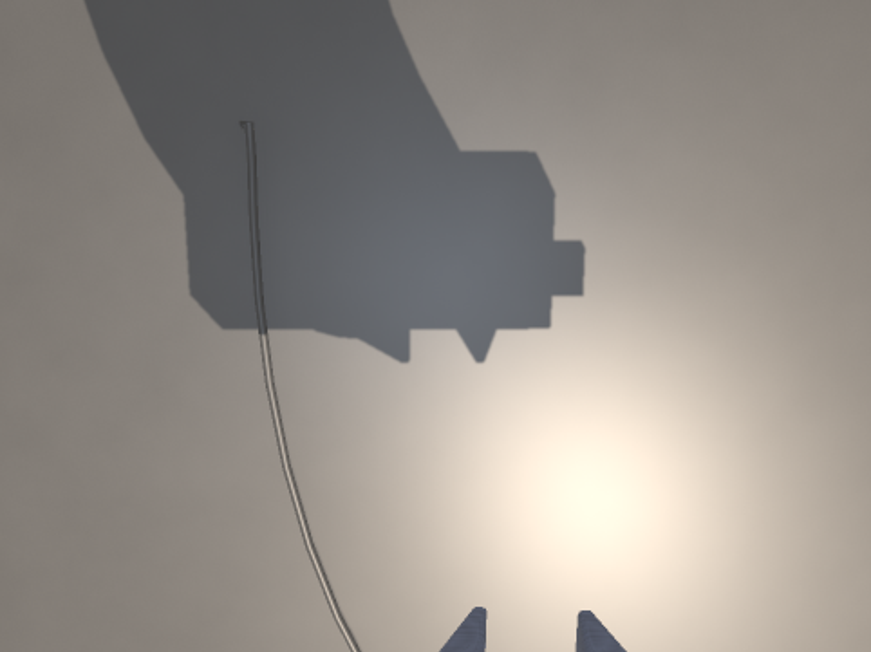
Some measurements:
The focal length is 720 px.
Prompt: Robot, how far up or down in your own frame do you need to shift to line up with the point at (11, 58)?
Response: 5.7 in up

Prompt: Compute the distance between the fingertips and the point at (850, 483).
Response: about 6.7 in

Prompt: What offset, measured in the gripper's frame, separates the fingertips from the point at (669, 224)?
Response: 2.1 in right, then 3.5 in up, then 4.4 in forward

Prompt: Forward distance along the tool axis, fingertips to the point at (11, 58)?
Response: about 4.0 in

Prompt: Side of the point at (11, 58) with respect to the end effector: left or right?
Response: left

